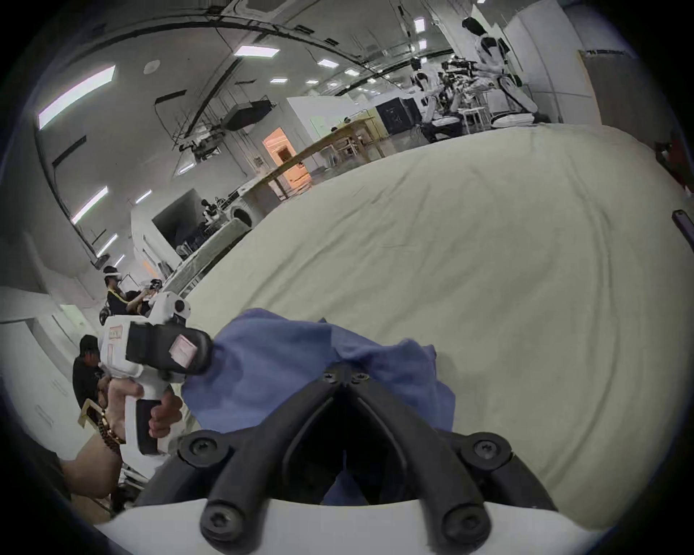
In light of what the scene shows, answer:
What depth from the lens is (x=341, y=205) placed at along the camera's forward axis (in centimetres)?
53.4

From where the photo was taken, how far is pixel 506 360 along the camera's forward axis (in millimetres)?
103

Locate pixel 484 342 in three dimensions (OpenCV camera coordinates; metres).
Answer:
(0.098, 0.046, 0.120)

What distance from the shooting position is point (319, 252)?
365 mm

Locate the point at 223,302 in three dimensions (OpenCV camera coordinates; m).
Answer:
(-0.304, 0.060, 0.444)

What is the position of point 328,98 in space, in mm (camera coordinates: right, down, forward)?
(-706, -6833, 5853)

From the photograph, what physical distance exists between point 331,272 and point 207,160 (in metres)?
8.76

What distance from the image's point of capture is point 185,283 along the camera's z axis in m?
1.41

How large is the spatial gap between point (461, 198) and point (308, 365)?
1.019ft

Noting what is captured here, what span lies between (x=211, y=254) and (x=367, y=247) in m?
1.88

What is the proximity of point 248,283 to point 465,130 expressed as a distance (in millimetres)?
3905

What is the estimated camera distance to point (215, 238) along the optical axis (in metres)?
1.70

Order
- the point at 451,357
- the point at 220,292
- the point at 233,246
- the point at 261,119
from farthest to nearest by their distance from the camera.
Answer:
1. the point at 261,119
2. the point at 233,246
3. the point at 220,292
4. the point at 451,357

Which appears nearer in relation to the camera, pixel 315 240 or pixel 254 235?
pixel 315 240

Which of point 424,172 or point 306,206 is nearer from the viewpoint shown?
point 424,172

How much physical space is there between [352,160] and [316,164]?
1.58 meters

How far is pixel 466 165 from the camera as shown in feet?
1.20

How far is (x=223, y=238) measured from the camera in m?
1.78

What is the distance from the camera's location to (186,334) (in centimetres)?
15.0

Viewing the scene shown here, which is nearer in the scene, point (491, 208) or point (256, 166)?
point (491, 208)

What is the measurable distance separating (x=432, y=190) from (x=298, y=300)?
30.6 cm

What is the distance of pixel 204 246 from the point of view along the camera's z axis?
1.59 metres

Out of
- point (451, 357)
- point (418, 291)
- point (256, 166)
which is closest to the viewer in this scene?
point (451, 357)
